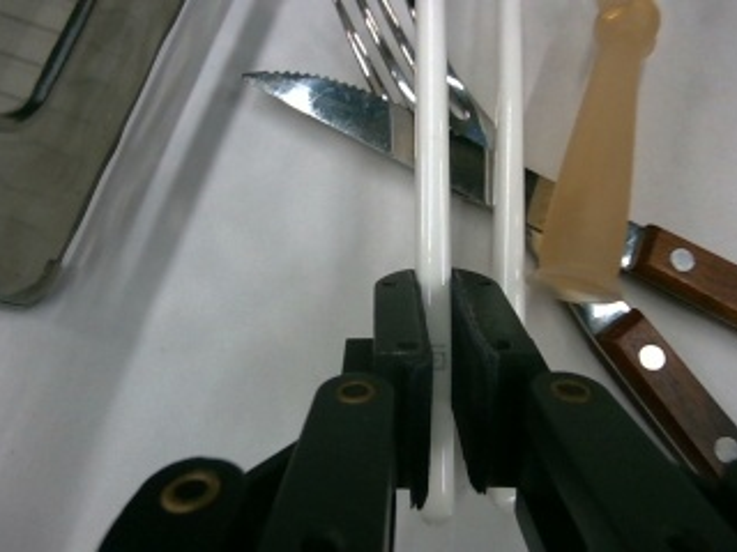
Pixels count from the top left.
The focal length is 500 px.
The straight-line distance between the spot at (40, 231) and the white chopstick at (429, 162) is 8.7 centimetres.
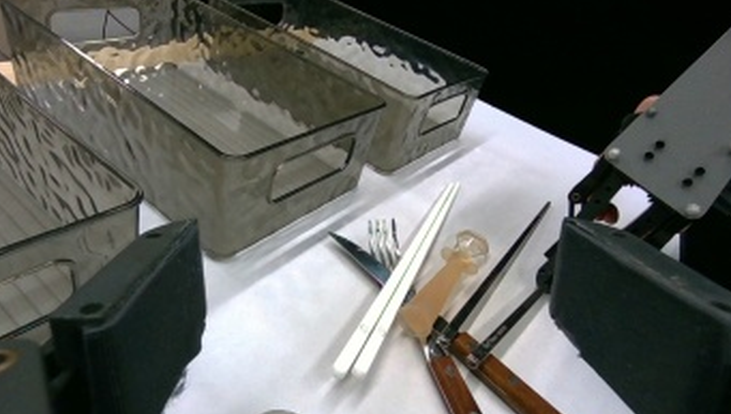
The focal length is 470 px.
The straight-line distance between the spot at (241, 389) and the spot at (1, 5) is 33.1 centimetres.
